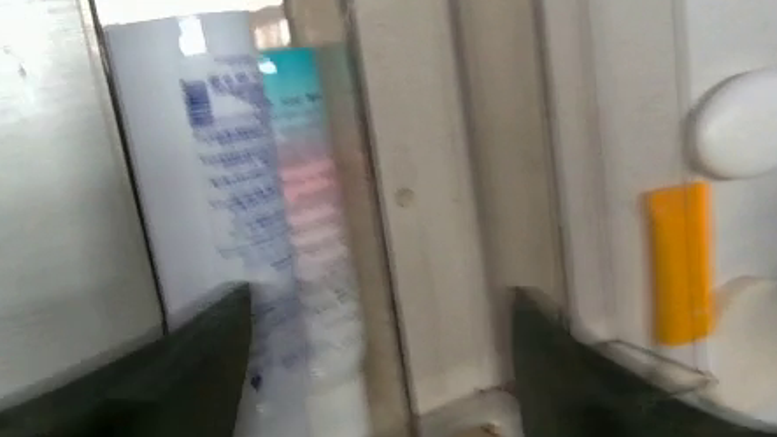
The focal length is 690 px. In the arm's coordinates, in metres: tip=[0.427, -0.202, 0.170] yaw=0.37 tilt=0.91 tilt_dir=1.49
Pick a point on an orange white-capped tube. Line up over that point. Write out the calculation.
Orange white-capped tube: pixel (681, 229)
Spot straight below the gripper: (274, 258)
Gap right in the picture ≈ 0.256 m
Gap up in the picture ≈ -0.009 m (measured parallel to the ground, though from here the point appears above the landing spot)
Picture right, in the arm's axes = (cos(yaw), sin(yaw)) = (cos(0.37), sin(0.37)) = (0.932, 0.362)
Picture up, in the arm's axes = (-sin(yaw), cos(yaw)) = (-0.362, 0.932)
Move = gap right × picture right + gap up × picture up = 0.256 × (0.932, 0.362) + (-0.009) × (-0.362, 0.932) = (0.242, 0.084) m
New position = tip + move = (0.427, -0.202) + (0.242, 0.084) = (0.669, -0.118) m
Length of the move = √(0.242² + 0.084²) = 0.256 m
Already lined up (within 0.02 m)? 0.256 ≥ 0.02, so no
